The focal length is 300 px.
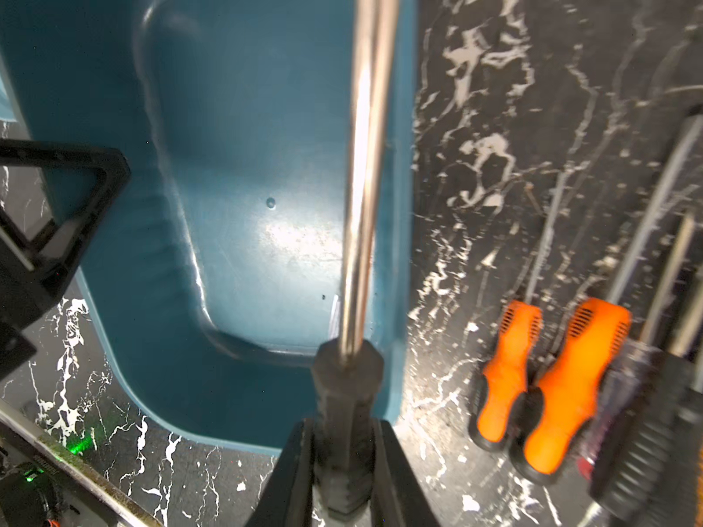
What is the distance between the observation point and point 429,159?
18.7cm

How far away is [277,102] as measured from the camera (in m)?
0.18

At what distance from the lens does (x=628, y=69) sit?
159mm

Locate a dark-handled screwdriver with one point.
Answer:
(356,254)

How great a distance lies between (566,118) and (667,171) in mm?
54

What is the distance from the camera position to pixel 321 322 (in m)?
0.21

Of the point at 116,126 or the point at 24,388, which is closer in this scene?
the point at 116,126

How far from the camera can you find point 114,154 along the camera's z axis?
0.479 ft

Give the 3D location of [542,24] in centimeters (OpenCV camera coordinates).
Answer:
(10.5, -12.2, 16.6)

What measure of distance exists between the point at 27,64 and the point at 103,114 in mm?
32

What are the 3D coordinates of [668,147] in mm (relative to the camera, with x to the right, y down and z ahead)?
(165, -56, 158)

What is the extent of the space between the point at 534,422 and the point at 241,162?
0.23 metres

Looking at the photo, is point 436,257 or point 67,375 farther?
point 67,375

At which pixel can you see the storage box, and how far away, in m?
(226, 137), 0.187 m

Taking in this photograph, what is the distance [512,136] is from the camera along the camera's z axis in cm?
17.4

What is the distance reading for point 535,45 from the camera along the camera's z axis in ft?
0.55

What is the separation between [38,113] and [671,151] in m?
0.31

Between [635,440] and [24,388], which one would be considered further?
[24,388]

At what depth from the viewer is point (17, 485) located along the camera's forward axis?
281mm
